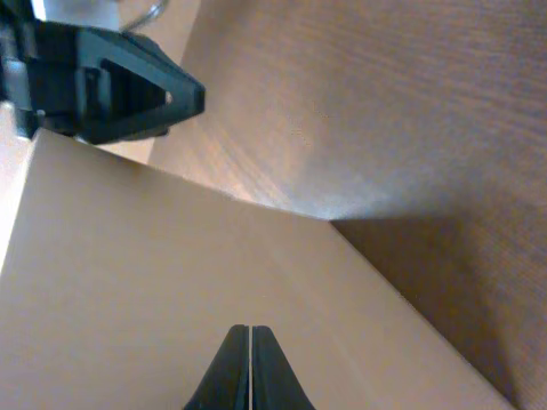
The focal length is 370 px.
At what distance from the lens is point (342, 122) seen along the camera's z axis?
0.345m

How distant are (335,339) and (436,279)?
114mm

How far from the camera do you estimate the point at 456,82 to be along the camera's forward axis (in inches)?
10.10

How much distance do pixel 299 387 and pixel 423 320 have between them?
0.667 ft

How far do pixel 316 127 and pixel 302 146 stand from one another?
26 mm

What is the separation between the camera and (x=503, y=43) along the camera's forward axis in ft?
0.768

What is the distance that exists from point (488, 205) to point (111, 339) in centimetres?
21.5

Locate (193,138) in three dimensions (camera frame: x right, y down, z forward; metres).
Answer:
(-0.148, -0.122, 0.677)

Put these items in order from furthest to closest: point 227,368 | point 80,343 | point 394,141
point 394,141 → point 80,343 → point 227,368

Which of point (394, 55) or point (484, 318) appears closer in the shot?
point (484, 318)

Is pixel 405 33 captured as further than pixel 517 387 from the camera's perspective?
Yes

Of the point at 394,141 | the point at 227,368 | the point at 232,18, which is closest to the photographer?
the point at 227,368

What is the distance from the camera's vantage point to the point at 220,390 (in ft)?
0.200

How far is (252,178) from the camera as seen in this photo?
464mm

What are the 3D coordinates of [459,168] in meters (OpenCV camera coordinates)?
(0.119, -0.023, 0.243)

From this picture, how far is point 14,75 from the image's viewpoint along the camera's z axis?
201 millimetres

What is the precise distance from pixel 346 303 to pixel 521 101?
15.4 cm

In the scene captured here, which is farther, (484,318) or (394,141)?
(394,141)

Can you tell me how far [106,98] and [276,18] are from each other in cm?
34.4

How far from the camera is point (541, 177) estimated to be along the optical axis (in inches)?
8.04

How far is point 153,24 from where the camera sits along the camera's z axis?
2.665ft

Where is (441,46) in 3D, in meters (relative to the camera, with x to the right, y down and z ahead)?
(0.120, -0.114, 0.271)

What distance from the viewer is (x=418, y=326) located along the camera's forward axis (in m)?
0.227
